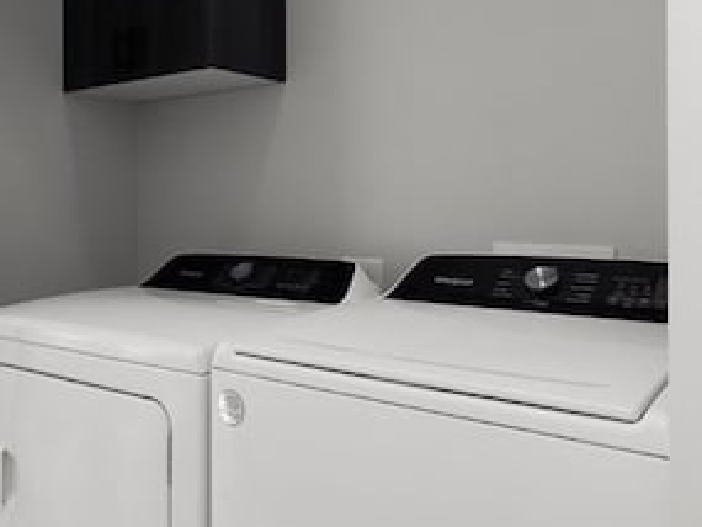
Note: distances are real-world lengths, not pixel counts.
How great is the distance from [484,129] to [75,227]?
118cm

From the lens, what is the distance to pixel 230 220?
231cm

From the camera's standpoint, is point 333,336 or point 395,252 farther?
point 395,252

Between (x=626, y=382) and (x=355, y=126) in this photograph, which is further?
(x=355, y=126)

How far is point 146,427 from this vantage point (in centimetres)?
144

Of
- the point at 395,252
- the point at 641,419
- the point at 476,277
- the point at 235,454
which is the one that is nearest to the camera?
the point at 641,419

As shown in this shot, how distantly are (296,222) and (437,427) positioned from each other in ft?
3.80

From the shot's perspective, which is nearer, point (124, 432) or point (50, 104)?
point (124, 432)

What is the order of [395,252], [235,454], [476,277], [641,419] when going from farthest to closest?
[395,252] → [476,277] → [235,454] → [641,419]

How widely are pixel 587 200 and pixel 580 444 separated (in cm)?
89

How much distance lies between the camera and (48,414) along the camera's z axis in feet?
5.19

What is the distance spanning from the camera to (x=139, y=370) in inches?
56.9

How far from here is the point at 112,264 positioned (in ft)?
7.99

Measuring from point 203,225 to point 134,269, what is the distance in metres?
0.32

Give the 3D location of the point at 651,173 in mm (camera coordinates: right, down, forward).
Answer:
(576, -182, 1747)

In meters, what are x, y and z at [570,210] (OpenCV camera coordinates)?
(0.45, -0.12, 1.84)

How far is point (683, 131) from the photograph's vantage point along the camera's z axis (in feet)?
2.81

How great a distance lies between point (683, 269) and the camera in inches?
34.2

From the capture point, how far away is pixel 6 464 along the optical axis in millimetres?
1663

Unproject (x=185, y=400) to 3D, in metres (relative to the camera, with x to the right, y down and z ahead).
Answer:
(-0.28, 0.23, 1.39)

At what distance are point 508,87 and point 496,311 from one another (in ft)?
1.80

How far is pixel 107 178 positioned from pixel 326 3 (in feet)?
2.79

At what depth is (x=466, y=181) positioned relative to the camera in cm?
195
